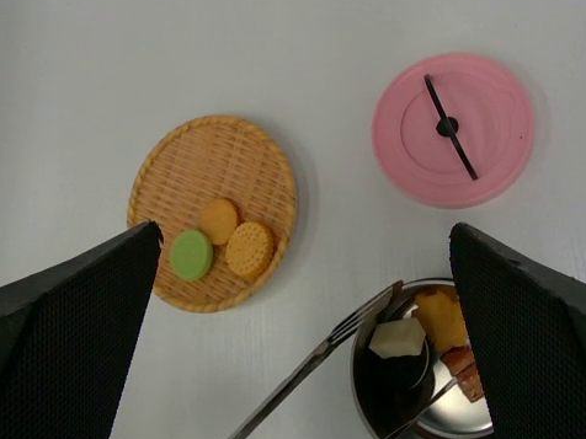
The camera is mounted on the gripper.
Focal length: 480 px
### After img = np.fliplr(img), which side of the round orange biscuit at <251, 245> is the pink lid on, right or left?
left

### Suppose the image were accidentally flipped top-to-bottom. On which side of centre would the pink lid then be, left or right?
right

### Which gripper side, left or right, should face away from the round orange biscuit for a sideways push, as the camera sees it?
right

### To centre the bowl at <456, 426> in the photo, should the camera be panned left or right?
right

